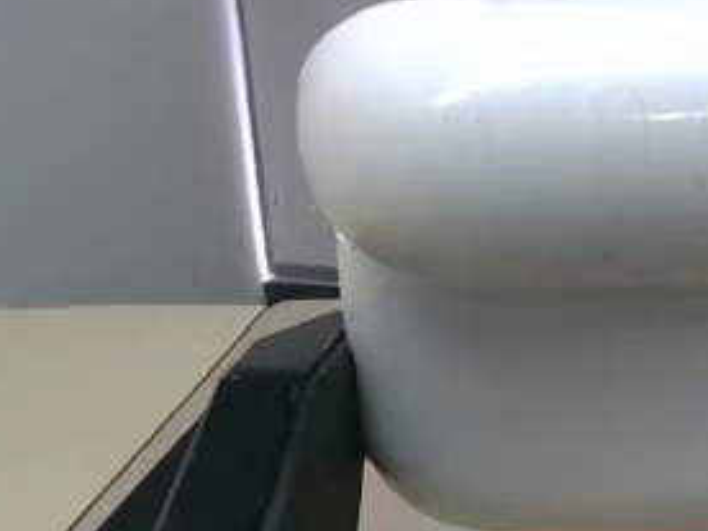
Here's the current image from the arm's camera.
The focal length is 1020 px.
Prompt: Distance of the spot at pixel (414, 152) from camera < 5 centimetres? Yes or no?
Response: No.

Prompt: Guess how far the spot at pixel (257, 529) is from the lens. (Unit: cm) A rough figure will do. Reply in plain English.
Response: The estimated depth of the spot at pixel (257, 529) from the camera is 7 centimetres.

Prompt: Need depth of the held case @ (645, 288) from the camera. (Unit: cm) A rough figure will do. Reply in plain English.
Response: From the viewpoint of this photo, the held case @ (645, 288) is 8 centimetres away.

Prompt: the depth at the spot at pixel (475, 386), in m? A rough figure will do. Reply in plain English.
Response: The spot at pixel (475, 386) has a depth from the camera of 0.09 metres.

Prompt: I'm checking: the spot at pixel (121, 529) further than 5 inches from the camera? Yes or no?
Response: No.

